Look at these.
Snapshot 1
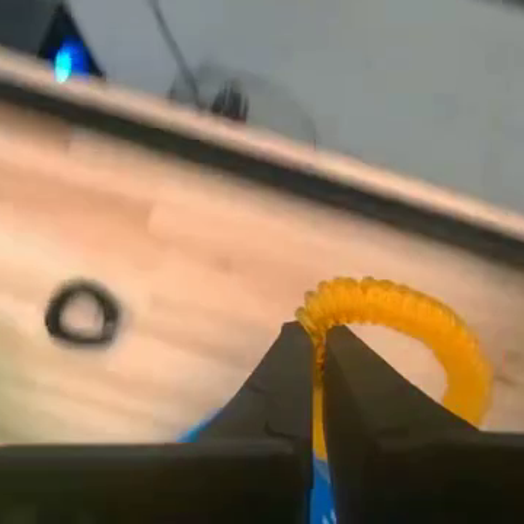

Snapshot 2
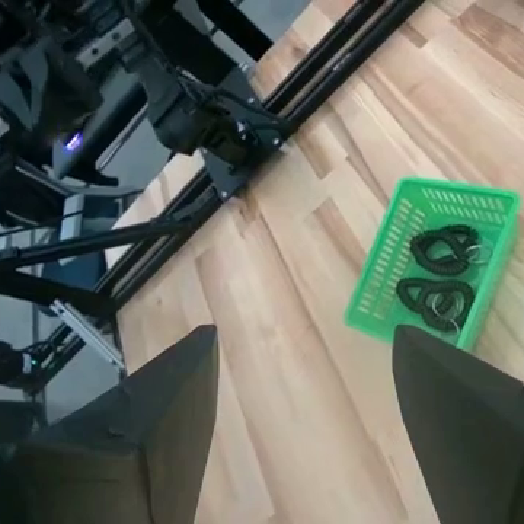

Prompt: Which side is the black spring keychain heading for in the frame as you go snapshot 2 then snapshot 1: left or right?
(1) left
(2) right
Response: (1) left

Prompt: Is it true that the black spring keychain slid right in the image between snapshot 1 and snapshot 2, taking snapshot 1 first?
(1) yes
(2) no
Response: (1) yes

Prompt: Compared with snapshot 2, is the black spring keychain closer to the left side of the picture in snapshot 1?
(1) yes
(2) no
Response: (1) yes

